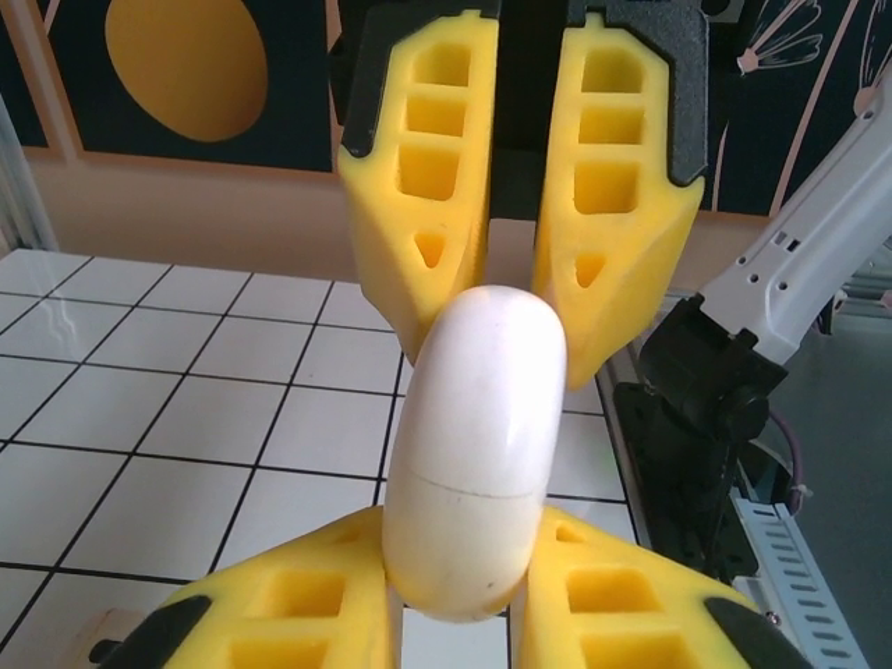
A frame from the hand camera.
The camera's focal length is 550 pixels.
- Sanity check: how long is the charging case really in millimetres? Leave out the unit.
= 43
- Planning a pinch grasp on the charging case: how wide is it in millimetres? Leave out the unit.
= 20
